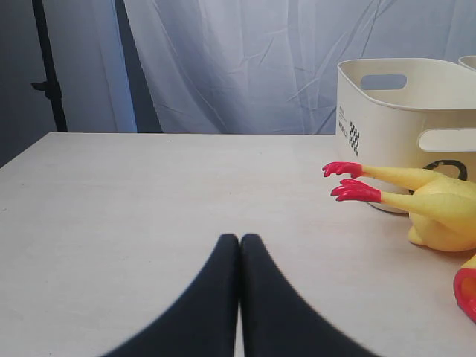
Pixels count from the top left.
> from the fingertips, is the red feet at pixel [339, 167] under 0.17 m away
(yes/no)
no
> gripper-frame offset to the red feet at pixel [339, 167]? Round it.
It's 0.11 m to the right, 0.07 m down and 0.26 m forward.
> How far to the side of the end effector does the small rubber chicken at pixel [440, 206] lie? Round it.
Looks like 0.19 m to the right.
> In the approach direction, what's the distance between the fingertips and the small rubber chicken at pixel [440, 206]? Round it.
About 0.22 m, forward only.
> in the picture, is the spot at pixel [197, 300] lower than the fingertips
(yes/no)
Yes.
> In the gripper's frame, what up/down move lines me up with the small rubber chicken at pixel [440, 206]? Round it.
You'd move 0.09 m down.
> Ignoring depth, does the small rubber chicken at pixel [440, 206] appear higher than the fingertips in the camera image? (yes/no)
Yes.
